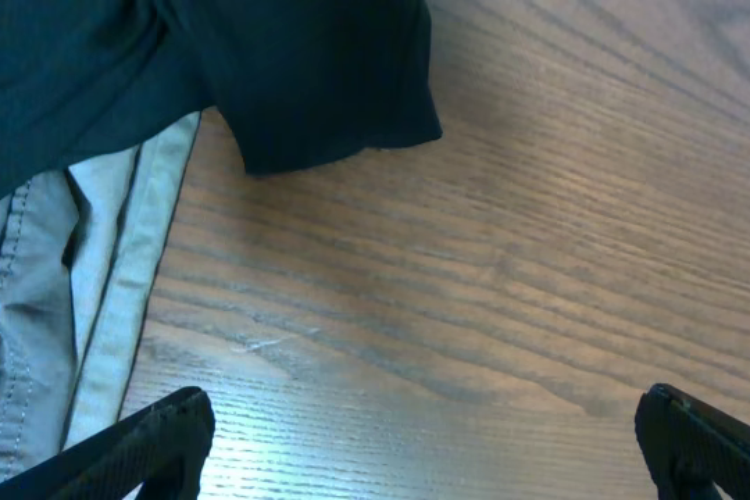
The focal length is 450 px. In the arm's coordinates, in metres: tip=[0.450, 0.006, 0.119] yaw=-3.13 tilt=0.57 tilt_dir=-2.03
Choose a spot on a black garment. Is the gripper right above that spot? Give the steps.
Black garment: pixel (100, 67)
Going straight down, the gripper lands at: (350, 331)
Gap right in the image ≈ -0.096 m
Gap up in the image ≈ 0.101 m
Image right, in the arm's axes = (cos(yaw), sin(yaw)) = (cos(-3.13), sin(-3.13)) = (-1.000, -0.012)
Image up, in the arm's axes = (-sin(yaw), cos(yaw)) = (0.012, -1.000)
Move = gap right × image right + gap up × image up = -0.096 × (-1.000, -0.012) + 0.101 × (0.012, -1.000) = (0.097, -0.100) m
Goal = tip + move = (0.450, 0.006) + (0.097, -0.100) = (0.547, -0.094) m
Distance to move = √(0.097² + (-0.100)²) = 0.139 m
Lined up (within 0.02 m)? 0.139 ≥ 0.02, so no
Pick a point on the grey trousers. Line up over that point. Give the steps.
Grey trousers: pixel (72, 234)
Going straight down, the gripper lands at: (350, 331)
Gap right in the image ≈ -0.109 m
Gap up in the image ≈ 0.041 m
Image right, in the arm's axes = (cos(yaw), sin(yaw)) = (cos(-3.13), sin(-3.13)) = (-1.000, -0.012)
Image up, in the arm's axes = (-sin(yaw), cos(yaw)) = (0.012, -1.000)
Move = gap right × image right + gap up × image up = -0.109 × (-1.000, -0.012) + 0.041 × (0.012, -1.000) = (0.109, -0.040) m
Goal = tip + move = (0.450, 0.006) + (0.109, -0.040) = (0.559, -0.034) m
Distance to move = √(0.109² + (-0.040)²) = 0.116 m
Lined up already (within 0.02 m)? 0.116 ≥ 0.02, so no
